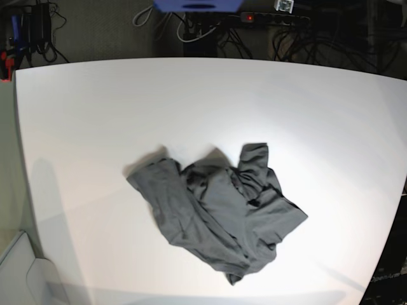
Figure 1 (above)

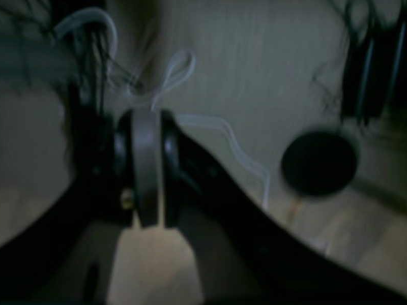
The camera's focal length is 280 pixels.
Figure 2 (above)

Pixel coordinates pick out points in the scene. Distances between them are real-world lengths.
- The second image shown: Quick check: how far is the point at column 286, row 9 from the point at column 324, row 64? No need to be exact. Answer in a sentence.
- Measured point to point, the point at column 286, row 9 and the point at column 324, row 64 are 7 centimeters apart.
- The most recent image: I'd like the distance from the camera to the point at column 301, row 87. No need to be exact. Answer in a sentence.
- Seen from the camera, the point at column 301, row 87 lies at a depth of 34 centimeters.
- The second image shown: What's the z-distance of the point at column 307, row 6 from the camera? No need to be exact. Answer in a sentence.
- The image puts the point at column 307, row 6 at a depth of 31 centimeters.
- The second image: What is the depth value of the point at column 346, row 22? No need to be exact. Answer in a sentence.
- From where the picture was taken, the point at column 346, row 22 is about 33 centimeters away.
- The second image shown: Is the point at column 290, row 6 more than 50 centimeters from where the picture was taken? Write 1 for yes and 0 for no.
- 0
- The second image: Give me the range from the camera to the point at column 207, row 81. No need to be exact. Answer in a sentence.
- Seen from the camera, the point at column 207, row 81 lies at a depth of 31 centimeters.
